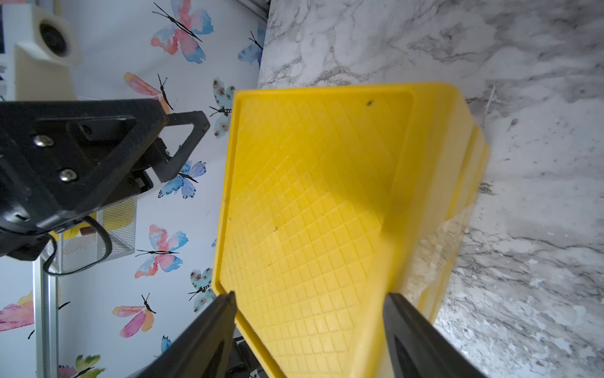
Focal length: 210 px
end effector lateral offset to the square yellow plastic drawer box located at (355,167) (inches; count right as positive):
1.1
the square yellow plastic drawer box forward separation from the jaw tips along the gripper's axis (inches):
1.7
